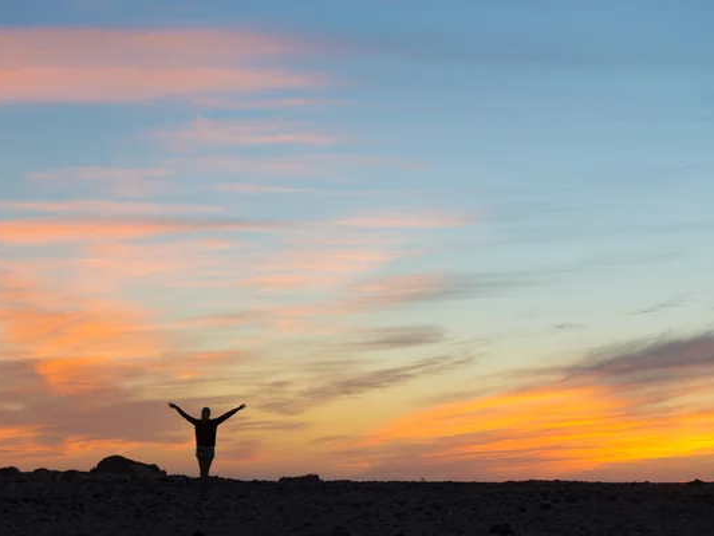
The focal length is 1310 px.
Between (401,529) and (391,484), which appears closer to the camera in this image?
(401,529)

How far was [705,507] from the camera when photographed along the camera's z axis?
38912mm

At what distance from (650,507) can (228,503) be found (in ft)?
41.1

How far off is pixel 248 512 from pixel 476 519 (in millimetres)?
6420

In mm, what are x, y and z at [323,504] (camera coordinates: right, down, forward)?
(-983, 6940, 38372)

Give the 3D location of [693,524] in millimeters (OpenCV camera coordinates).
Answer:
(9498, 7247, 36972)

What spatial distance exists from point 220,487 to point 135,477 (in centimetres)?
392

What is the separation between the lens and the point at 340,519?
36.4 metres

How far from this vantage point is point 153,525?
35.0 meters

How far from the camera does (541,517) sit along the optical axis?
3714 cm

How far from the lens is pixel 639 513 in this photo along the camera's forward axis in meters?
38.0

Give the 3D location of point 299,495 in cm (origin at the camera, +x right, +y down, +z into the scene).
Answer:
(-176, 694, 3993)

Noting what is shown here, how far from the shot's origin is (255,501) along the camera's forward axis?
38614mm

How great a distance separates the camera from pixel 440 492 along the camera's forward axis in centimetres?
4126

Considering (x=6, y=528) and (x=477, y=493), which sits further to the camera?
(x=477, y=493)

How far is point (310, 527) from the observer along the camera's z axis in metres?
35.2

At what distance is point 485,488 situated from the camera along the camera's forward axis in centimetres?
4261

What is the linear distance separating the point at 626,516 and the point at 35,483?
17894mm

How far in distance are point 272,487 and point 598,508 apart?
10.3m

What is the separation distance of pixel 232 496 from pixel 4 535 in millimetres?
8213
